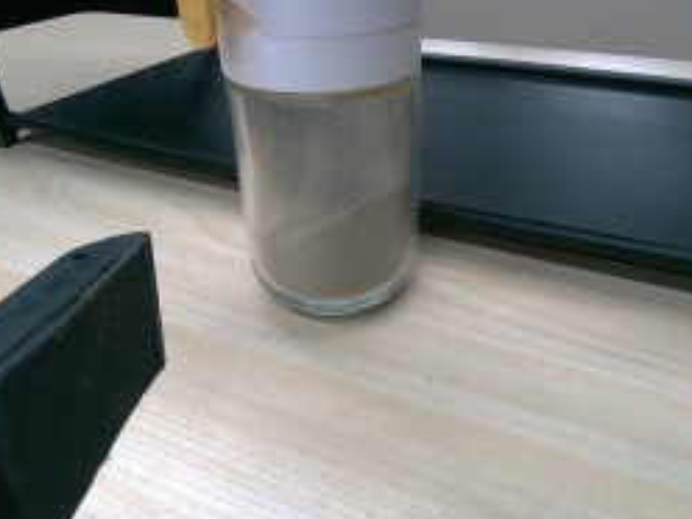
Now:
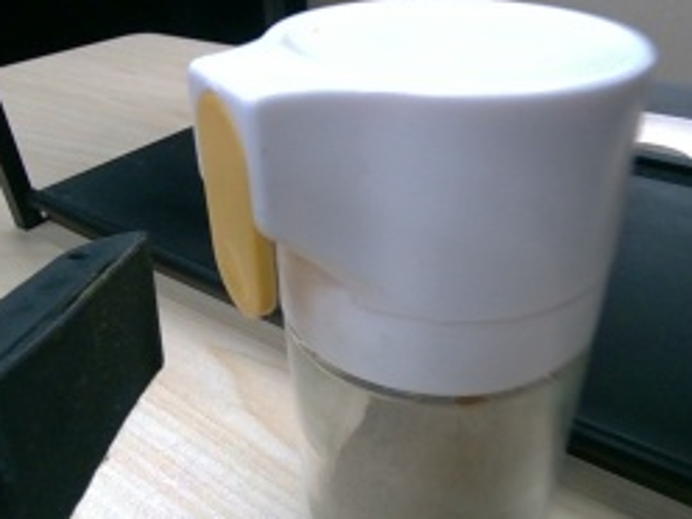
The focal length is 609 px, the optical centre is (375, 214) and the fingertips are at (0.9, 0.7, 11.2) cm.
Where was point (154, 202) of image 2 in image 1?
[117, 116]
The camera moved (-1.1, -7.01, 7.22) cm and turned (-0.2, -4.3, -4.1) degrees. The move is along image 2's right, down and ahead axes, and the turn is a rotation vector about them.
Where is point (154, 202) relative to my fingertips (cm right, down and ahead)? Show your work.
Match in image 1: (117, 116)
Lens distortion: small
Without the rotation = (117, 116) rotated by (0.2, 4.3, 4.1) degrees = (177, 100)
Shift in y = 100 − 202 = -102 px
Pixels from centre = 100 − 214 = -114 px
Depth = (focal length × move down − pixels from centre × move ahead) ÷ shift = (609 × (-7.01) − (-114) × 7.22) ÷ (-102) = (-4269.09 − (-823.08)) ÷ (-102) = -3446.01 ÷ (-102) = 33.8 cm
Right of the camera = (x − centre x) × depth ÷ focal length = (154 − 375) × 33.8 ÷ 609 = -12.3 cm
Down from the camera = (y − centre y) × depth ÷ focal length = (202 − 214) × 33.8 ÷ 609 = -0.7 cm
From the fingertips = (right, down, depth) − fingertips = (-12.3, -0.7, 33.8) − (0.9, 0.7, 11.2) = (-13.2, -1.4, 22.6) cm
Between the fingers? no
